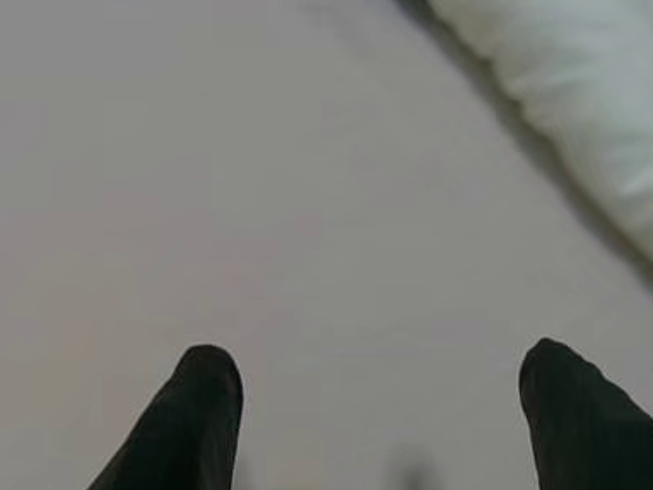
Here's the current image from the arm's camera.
Operator: please estimate depth for the spot at (571,362)
Measure in m. Leave out the unit.
Robot: 0.096
Operator: please estimate depth for the spot at (370,145)
Measure in m. Leave out the unit.
Robot: 0.274
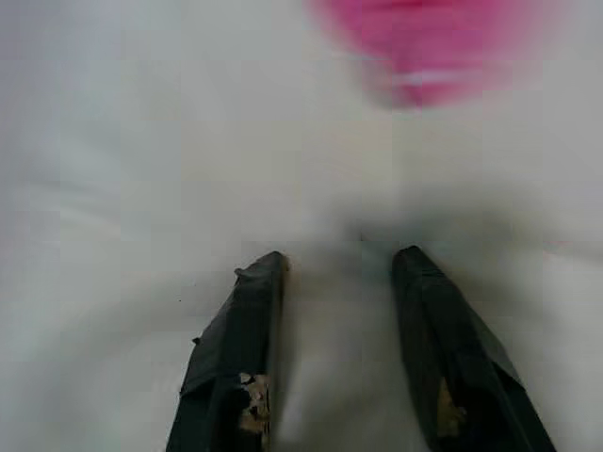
Operator: please estimate depth for the spot at (497,216)
Measure in m. Leave out the unit.
Robot: 0.107
Operator: please estimate depth for the spot at (261,424)
Measure in m. Leave out the unit.
Robot: 0.067
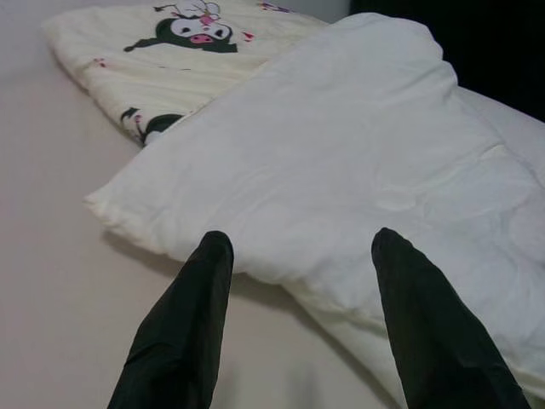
Operator: please estimate depth for the spot at (422,239)
Measure in m. Leave out the unit.
Robot: 0.268
Operator: please estimate depth for the spot at (52,23)
Measure in m. Leave out the unit.
Robot: 0.668
